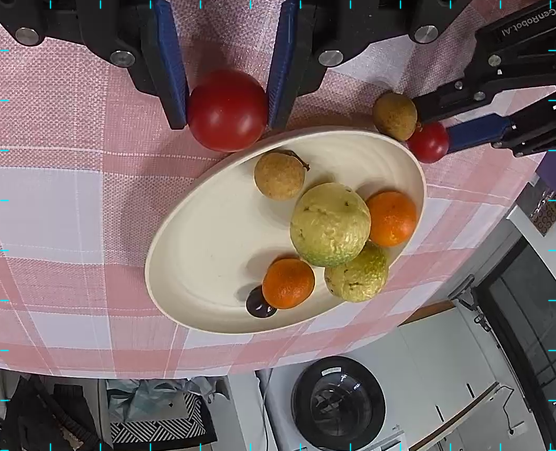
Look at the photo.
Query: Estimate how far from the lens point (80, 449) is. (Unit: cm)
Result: 60.0cm.
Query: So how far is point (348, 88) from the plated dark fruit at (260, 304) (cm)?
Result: 16.9cm.
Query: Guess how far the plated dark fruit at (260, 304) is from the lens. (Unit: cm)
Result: 24.5cm.
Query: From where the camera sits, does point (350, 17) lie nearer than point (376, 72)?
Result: Yes.
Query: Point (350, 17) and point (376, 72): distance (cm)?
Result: 10.5cm.
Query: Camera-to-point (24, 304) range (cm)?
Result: 19.2cm.
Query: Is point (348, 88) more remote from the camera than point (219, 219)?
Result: No.
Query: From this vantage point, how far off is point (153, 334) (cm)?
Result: 27.3cm.
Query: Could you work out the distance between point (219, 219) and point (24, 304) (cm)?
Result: 17.9cm.
